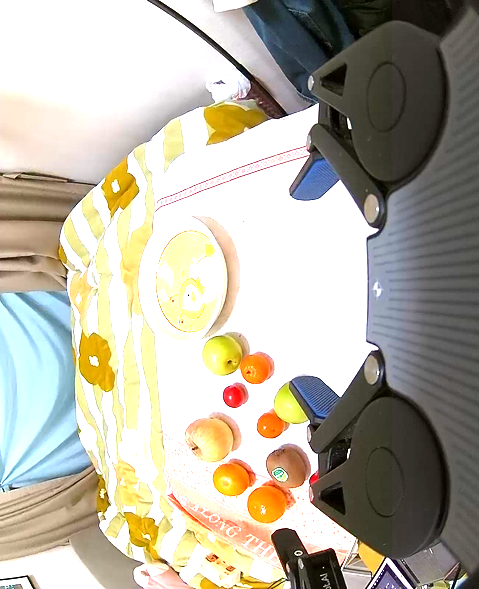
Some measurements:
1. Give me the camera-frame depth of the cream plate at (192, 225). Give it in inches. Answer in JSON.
{"estimate_in": 16.2}
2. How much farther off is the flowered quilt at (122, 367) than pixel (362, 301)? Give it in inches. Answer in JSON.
{"estimate_in": 25.0}
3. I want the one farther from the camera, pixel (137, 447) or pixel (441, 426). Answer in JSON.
{"estimate": "pixel (137, 447)"}
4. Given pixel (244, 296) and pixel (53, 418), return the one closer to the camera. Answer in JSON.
{"estimate": "pixel (244, 296)"}
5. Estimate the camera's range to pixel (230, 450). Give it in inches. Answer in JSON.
{"estimate_in": 14.4}
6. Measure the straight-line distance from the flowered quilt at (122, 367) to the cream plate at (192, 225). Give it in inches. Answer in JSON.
{"estimate_in": 27.4}
